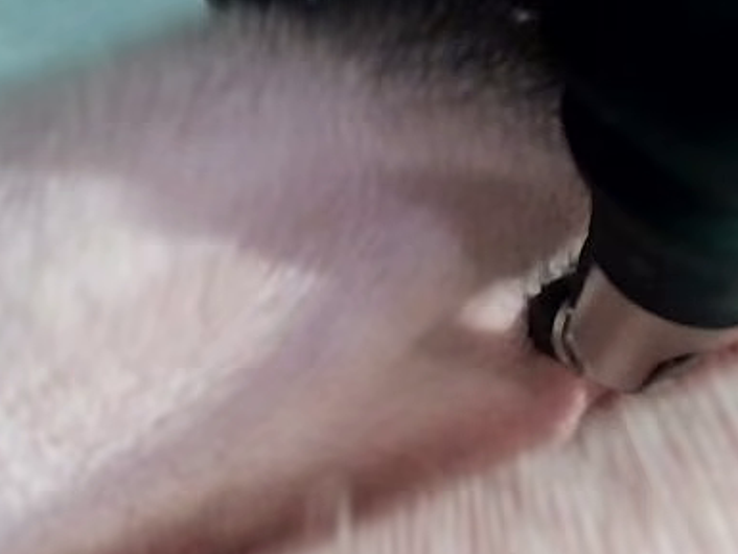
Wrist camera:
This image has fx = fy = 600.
The point at (177,445) is how far from the camera?
a: 2.5 inches
b: 4.4 inches
c: 1.4 inches
d: 0.8 inches
-> b
The point at (447,407) is how far from the camera?
a: 2.0 inches
b: 9.4 inches
c: 4.4 inches
-> c
The point at (524,277) is how far from the camera?
a: 2.7 inches
b: 6.6 inches
c: 4.2 inches
d: 1.7 inches
-> c
The point at (424,156) is how far from the camera?
a: 4.2 inches
b: 1.0 inches
c: 2.0 inches
d: 8.7 inches
-> a
